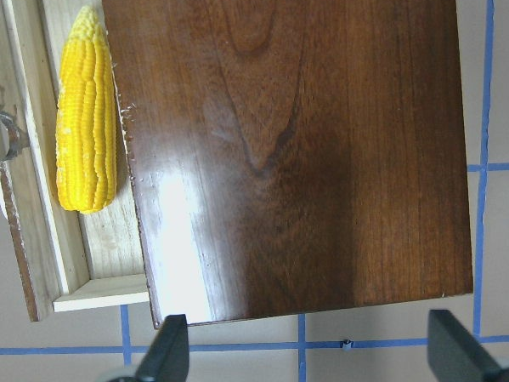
left or right of the jaws: the drawer located at (80, 262)
left
How much does the wrist need to advance for the fingertips to be even with the drawer located at (80, 262) (cm)?
23.0
